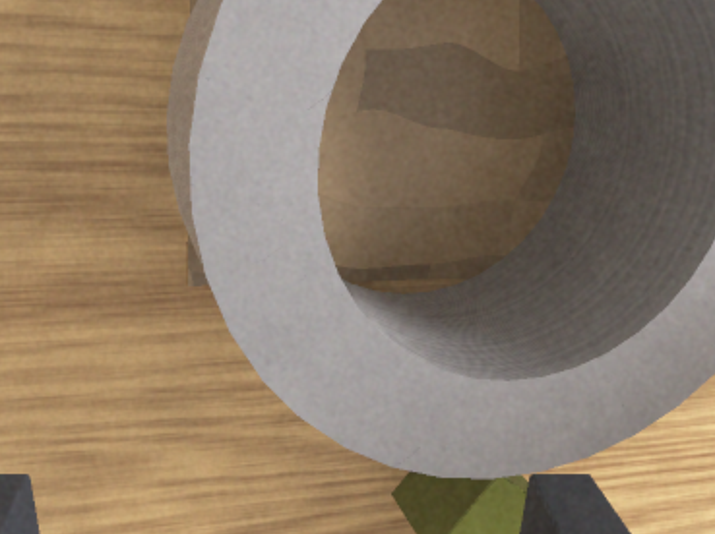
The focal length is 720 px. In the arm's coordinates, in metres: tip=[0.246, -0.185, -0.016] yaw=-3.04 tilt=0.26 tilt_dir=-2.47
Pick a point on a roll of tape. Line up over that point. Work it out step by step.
Roll of tape: at (622, 209)
Spot straight below the gripper: (217, 350)
Error right in the image ≈ 0.083 m
Error up in the image ≈ 0.034 m
Image right, in the arm's axes = (cos(yaw), sin(yaw)) = (cos(-3.04), sin(-3.04)) = (-0.995, -0.101)
Image up, in the arm's axes = (-sin(yaw), cos(yaw)) = (0.101, -0.995)
Move = error right × image right + error up × image up = 0.083 × (-0.995, -0.101) + 0.034 × (0.101, -0.995) = (-0.079, -0.042) m
Goal = tip + move = (0.246, -0.185) + (-0.079, -0.042) = (0.167, -0.227) m
Distance to move = √((-0.079)² + (-0.042)²) = 0.089 m
Lined up already (within 0.02 m)? 0.089 ≥ 0.02, so no
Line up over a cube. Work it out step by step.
Cube: at (467, 523)
Spot straight below the gripper: (217, 350)
Error right in the image ≈ 0.052 m
Error up in the image ≈ -0.038 m
Image right, in the arm's axes = (cos(yaw), sin(yaw)) = (cos(-3.04), sin(-3.04)) = (-0.995, -0.101)
Image up, in the arm's axes = (-sin(yaw), cos(yaw)) = (0.101, -0.995)
Move = error right × image right + error up × image up = 0.052 × (-0.995, -0.101) + (-0.038) × (0.101, -0.995) = (-0.056, 0.033) m
Goal = tip + move = (0.246, -0.185) + (-0.056, 0.033) = (0.190, -0.152) m
Distance to move = √((-0.056)² + 0.033²) = 0.065 m
Lined up already (within 0.02 m)? 0.065 ≥ 0.02, so no
